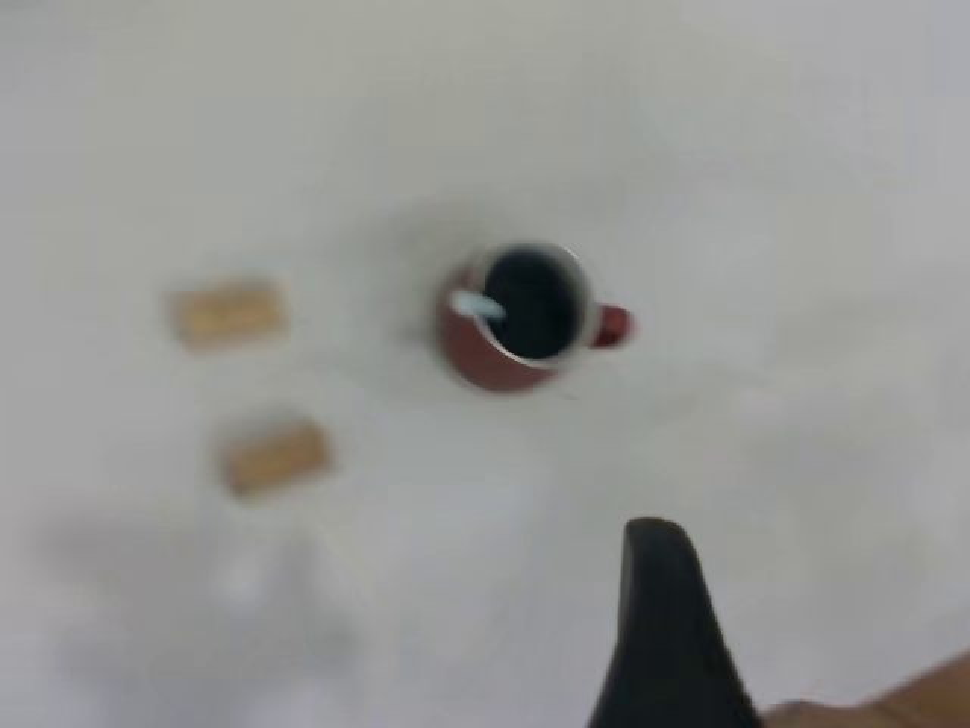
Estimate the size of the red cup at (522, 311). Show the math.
True size ≈ 9.9 cm
Opposite edges: (443, 350), (588, 280)
Apparent size = √((588 − 443)² + (350 − 280)²) = 161 px
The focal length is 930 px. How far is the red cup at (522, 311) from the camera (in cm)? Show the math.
Depth = focal length × true size / apparent size = 930 × 9.9 / 161 = 57.2 cm
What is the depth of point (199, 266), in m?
0.590
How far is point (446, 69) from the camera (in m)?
0.661
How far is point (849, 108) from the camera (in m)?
0.756
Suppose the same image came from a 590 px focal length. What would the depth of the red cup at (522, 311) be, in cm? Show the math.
Depth = focal length × true size / apparent size = 590 × 9.9 / 161 = 36.3 cm
